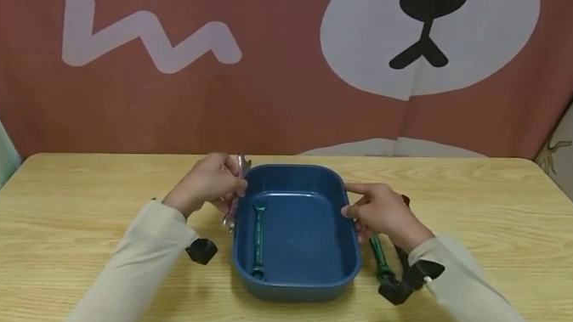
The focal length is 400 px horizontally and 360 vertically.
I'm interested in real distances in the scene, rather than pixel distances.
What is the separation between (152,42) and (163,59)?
36 millimetres

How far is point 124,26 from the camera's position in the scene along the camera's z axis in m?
0.59

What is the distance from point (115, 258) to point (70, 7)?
42.4 cm

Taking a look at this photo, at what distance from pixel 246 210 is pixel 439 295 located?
12.83 inches

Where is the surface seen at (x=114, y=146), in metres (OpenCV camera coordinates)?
(-0.351, -0.032, 0.792)

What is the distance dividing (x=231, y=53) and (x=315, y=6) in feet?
0.50

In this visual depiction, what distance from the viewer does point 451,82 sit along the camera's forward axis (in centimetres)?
69.8

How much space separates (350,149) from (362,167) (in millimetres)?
47

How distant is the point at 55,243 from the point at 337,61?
0.54 m

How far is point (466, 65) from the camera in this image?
678 mm

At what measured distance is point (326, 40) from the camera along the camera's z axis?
0.62 m

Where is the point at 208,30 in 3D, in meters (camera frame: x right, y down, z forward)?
(-0.121, -0.225, 0.599)

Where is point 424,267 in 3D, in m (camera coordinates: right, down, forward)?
(0.149, 0.127, 0.462)

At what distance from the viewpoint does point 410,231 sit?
1.603 feet

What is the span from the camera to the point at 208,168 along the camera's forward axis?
517 mm

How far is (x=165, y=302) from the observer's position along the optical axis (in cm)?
53.0

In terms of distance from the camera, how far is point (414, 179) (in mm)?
763

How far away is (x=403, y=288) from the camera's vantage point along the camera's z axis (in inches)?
18.26
